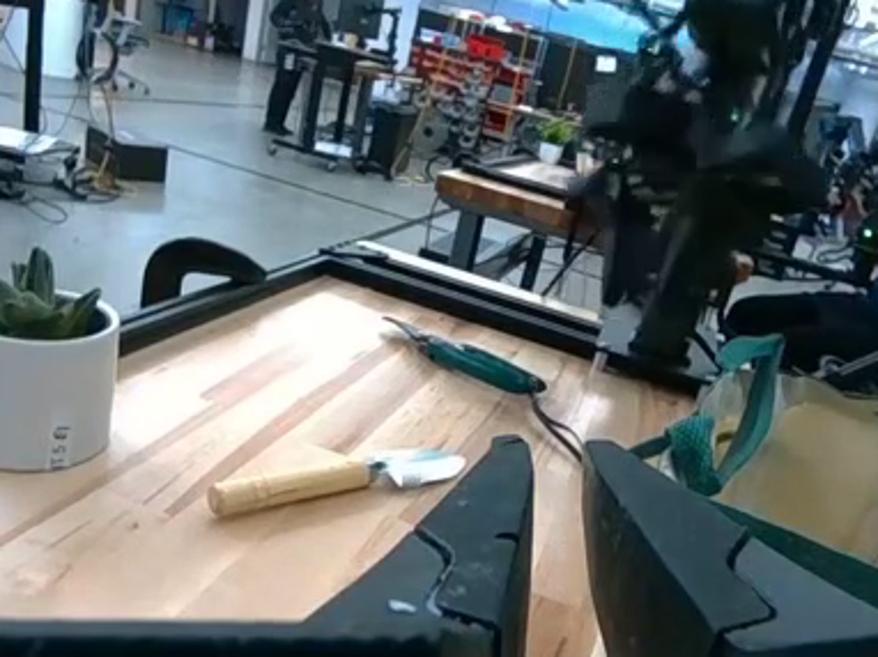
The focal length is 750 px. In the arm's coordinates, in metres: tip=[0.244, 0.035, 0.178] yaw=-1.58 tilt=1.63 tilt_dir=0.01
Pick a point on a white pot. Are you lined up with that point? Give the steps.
White pot: pixel (31, 384)
Going straight down, the gripper lands: below the picture
Offset right in the picture: about -0.225 m
Offset up in the picture: about 0.256 m
Picture right, in the arm's axes = (cos(yaw), sin(yaw)) = (cos(-1.58), sin(-1.58)) = (-0.009, -1.000)
Picture up, in the arm's axes = (-sin(yaw), cos(yaw)) = (1.000, -0.009)
Move = offset right * picture right + offset up * picture up = -0.225 * (-0.009, -1.000) + 0.256 * (1.000, -0.009) = (0.258, 0.223) m
New position = tip + move = (0.244, 0.035) + (0.258, 0.223) = (0.502, 0.258) m
Distance to move = sqrt(0.258^2 + 0.223^2) = 0.341 m
Lined up (within 0.02 m)? 0.341 >= 0.02, so no
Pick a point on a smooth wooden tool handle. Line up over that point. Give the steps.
Smooth wooden tool handle: pixel (267, 490)
Going straight down, the gripper lands: below the picture
Offset right in the picture: about -0.099 m
Offset up in the picture: about 0.264 m
Picture right, in the arm's axes = (cos(yaw), sin(yaw)) = (cos(-1.58), sin(-1.58)) = (-0.009, -1.000)
Picture up, in the arm's axes = (-sin(yaw), cos(yaw)) = (1.000, -0.009)
Move = offset right * picture right + offset up * picture up = -0.099 * (-0.009, -1.000) + 0.264 * (1.000, -0.009) = (0.265, 0.097) m
New position = tip + move = (0.244, 0.035) + (0.265, 0.097) = (0.509, 0.132) m
Distance to move = sqrt(0.265^2 + 0.097^2) = 0.282 m
Lined up already (within 0.02 m)? 0.282 >= 0.02, so no
